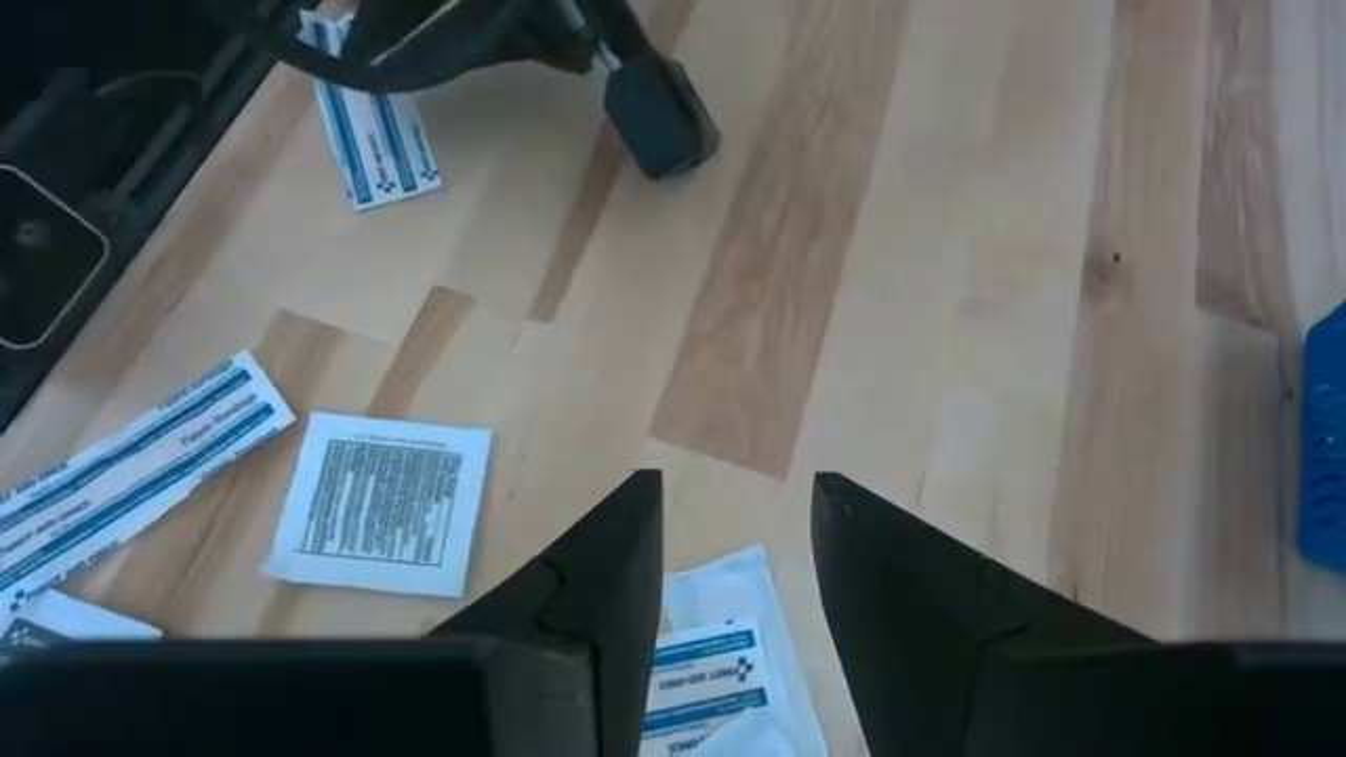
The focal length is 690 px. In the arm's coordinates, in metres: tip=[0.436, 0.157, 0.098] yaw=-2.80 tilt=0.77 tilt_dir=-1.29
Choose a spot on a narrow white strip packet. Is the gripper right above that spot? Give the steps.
Narrow white strip packet: pixel (72, 514)
Spot straight below the gripper: (691, 578)
Error right in the image ~ -0.175 m
Error up in the image ~ 0.015 m
Image right, in the arm's axes = (cos(yaw), sin(yaw)) = (cos(-2.80), sin(-2.80)) = (-0.942, -0.335)
Image up, in the arm's axes = (-sin(yaw), cos(yaw)) = (0.335, -0.942)
Move = error right * image right + error up * image up = -0.175 * (-0.942, -0.335) + 0.015 * (0.335, -0.942) = (0.170, 0.044) m
New position = tip + move = (0.436, 0.157) + (0.170, 0.044) = (0.606, 0.201) m
Length of the move = sqrt(0.170**2 + 0.044**2) = 0.176 m
Lined up (within 0.02 m)? 0.176 >= 0.02, so no
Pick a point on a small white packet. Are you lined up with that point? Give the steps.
Small white packet: pixel (375, 528)
Spot straight below the gripper: (691, 578)
Error right in the image ~ -0.092 m
Error up in the image ~ 0.013 m
Image right, in the arm's axes = (cos(yaw), sin(yaw)) = (cos(-2.80), sin(-2.80)) = (-0.942, -0.335)
Image up, in the arm's axes = (-sin(yaw), cos(yaw)) = (0.335, -0.942)
Move = error right * image right + error up * image up = -0.092 * (-0.942, -0.335) + 0.013 * (0.335, -0.942) = (0.091, 0.019) m
New position = tip + move = (0.436, 0.157) + (0.091, 0.019) = (0.527, 0.176) m
Length of the move = sqrt(0.091**2 + 0.019**2) = 0.093 m
Lined up (within 0.02 m)? 0.093 >= 0.02, so no
